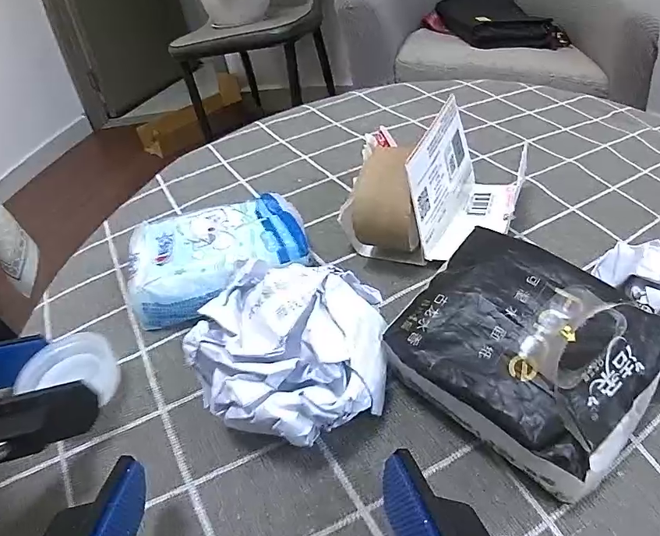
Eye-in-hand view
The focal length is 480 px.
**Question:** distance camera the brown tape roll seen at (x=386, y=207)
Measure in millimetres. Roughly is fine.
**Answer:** about 174mm

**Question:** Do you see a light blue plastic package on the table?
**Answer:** Yes, there is one.

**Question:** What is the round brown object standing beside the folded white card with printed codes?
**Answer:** It is a roll of brown tape.

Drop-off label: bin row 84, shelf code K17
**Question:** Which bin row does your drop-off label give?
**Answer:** The label gives bin row 84.

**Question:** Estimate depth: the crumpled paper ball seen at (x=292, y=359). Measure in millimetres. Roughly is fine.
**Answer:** about 120mm

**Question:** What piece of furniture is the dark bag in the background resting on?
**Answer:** The dark bag is resting on the grey armchair.

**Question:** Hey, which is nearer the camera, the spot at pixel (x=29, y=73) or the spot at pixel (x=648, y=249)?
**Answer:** the spot at pixel (x=648, y=249)

